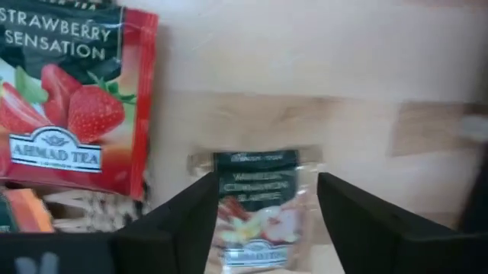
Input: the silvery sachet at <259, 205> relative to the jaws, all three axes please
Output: Shift 4 millimeters left, 18 millimeters down and 6 millimeters forward.
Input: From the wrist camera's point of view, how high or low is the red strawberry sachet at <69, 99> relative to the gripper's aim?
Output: Just 36 millimeters up.
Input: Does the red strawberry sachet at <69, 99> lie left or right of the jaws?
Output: Should be left.
